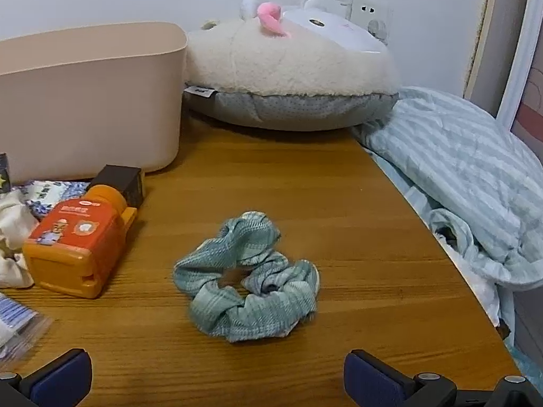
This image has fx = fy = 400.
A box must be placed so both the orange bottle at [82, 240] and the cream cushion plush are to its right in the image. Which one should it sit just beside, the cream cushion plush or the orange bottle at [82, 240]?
The orange bottle.

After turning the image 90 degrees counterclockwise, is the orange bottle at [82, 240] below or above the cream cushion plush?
Below.

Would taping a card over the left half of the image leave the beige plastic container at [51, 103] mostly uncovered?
No.

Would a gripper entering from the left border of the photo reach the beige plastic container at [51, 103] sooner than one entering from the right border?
Yes.

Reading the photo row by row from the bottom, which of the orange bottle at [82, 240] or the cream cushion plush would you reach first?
The orange bottle.

